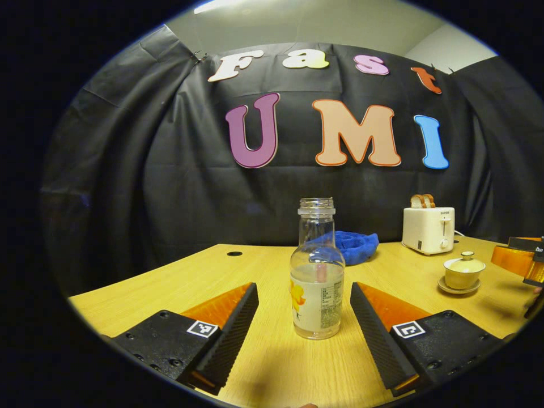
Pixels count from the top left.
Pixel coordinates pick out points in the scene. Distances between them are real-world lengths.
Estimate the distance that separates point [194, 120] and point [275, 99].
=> roughly 379 mm
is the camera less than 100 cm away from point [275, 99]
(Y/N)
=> Y.
